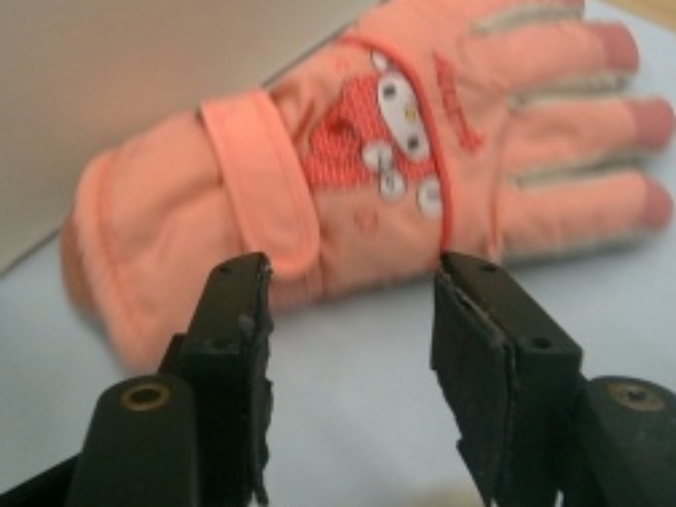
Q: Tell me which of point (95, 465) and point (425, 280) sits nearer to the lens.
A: Point (95, 465).
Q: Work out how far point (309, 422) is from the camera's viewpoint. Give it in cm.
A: Approx. 18.1 cm.
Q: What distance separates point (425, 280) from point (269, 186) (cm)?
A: Approx. 6.4 cm.
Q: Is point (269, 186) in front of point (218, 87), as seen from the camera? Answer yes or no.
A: Yes.
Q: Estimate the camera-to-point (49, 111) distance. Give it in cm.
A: Approx. 19.7 cm.
